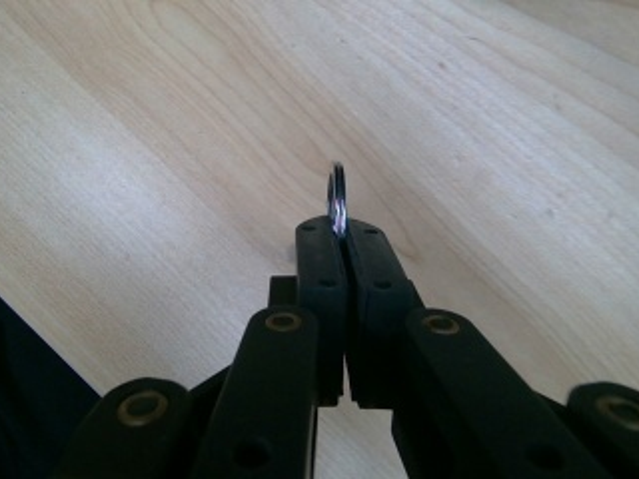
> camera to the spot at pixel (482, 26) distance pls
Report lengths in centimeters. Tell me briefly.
The range from the camera to the spot at pixel (482, 26) is 17.2 cm.
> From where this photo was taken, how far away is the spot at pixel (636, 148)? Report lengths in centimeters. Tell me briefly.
The camera is separated from the spot at pixel (636, 148) by 17.1 cm.
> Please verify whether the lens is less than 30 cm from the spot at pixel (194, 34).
Yes
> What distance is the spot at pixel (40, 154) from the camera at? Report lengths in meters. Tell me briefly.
Measured from the camera, the spot at pixel (40, 154) is 0.179 m away.
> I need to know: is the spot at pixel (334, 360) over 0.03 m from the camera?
Yes
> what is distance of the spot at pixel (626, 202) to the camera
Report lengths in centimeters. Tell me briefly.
In this image, the depth of the spot at pixel (626, 202) is roughly 17.2 cm.
